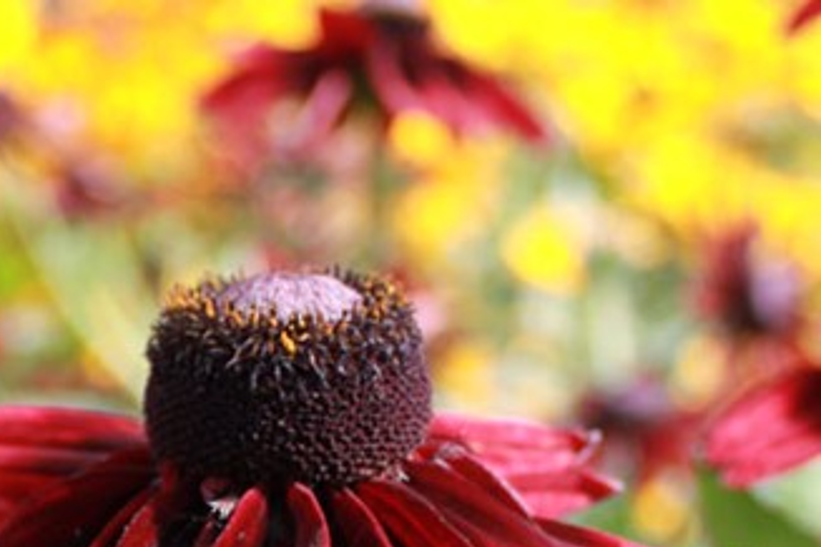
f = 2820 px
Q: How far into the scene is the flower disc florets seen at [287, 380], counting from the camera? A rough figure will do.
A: 20 cm.
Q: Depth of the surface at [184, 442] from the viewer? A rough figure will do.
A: 20 cm.
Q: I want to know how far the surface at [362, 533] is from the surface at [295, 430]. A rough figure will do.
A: 1 cm.
